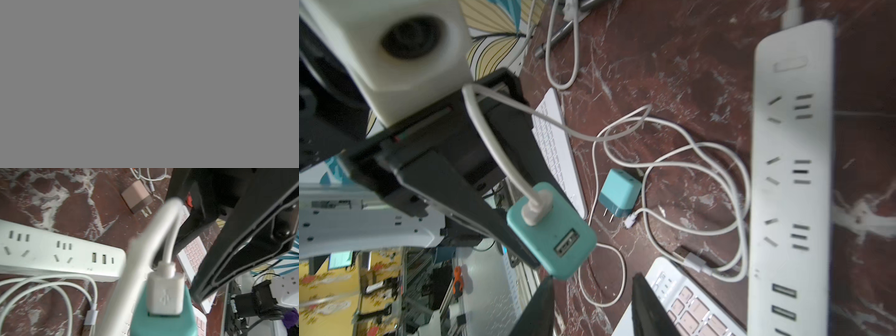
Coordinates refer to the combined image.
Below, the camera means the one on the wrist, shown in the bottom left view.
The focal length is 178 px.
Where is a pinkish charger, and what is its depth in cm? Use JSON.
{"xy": [137, 197], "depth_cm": 32.1}
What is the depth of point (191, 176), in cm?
11.8
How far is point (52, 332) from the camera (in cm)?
18.8
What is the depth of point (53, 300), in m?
0.20
